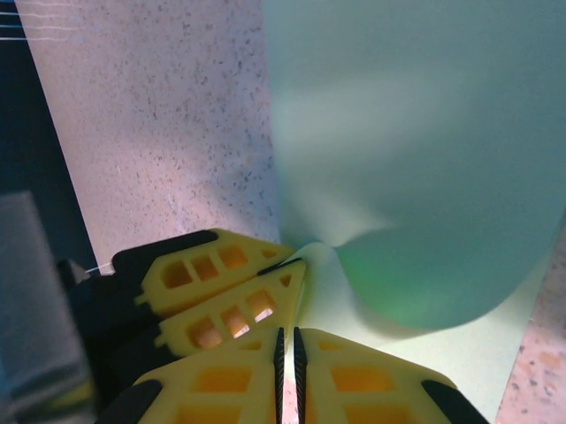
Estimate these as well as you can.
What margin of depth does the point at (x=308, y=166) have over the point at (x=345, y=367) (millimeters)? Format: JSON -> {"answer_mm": 61}
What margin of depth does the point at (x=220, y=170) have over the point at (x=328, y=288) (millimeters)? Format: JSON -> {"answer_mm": 47}
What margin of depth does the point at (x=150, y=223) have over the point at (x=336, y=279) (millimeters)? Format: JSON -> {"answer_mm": 177}
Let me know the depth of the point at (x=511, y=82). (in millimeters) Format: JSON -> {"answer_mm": 73}
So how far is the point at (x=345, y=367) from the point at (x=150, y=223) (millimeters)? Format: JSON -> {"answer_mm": 275}
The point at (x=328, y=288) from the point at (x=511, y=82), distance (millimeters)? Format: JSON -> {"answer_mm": 90}
